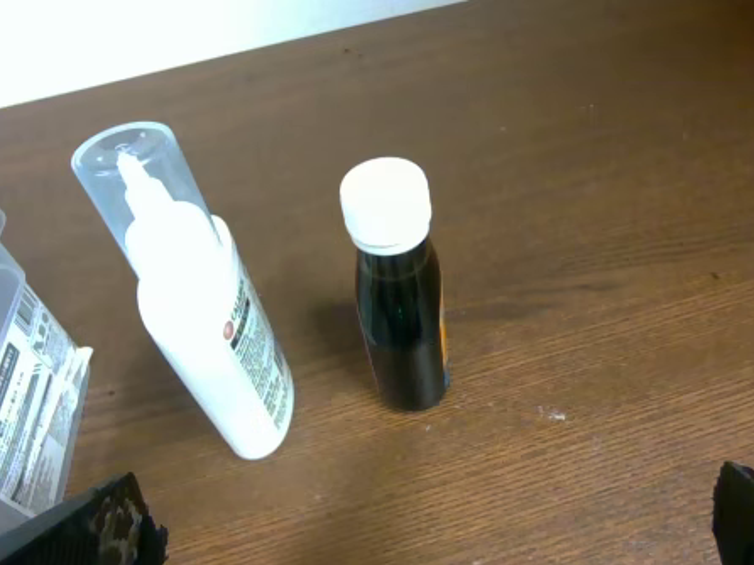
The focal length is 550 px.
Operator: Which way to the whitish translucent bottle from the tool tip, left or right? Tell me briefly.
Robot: The whitish translucent bottle lies to the gripper's left.
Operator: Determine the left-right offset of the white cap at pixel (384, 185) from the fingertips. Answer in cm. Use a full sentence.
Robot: The left/right displacement of the white cap at pixel (384, 185) relative to the tool tip is 0.8cm left.
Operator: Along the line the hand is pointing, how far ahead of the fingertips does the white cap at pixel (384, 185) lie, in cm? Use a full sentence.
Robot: Along the tool axis, the white cap at pixel (384, 185) sits beyond the tool tip by 11.2cm.
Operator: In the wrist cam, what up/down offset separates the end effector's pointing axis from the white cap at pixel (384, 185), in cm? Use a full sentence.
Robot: Looking through the wrist camera, the vertical separation between the gripper's forward line and the white cap at pixel (384, 185) is 3.0cm up.
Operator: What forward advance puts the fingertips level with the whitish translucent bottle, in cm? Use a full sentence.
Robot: The along-axis distance from the fingertips to the whitish translucent bottle works out to 9.1cm.
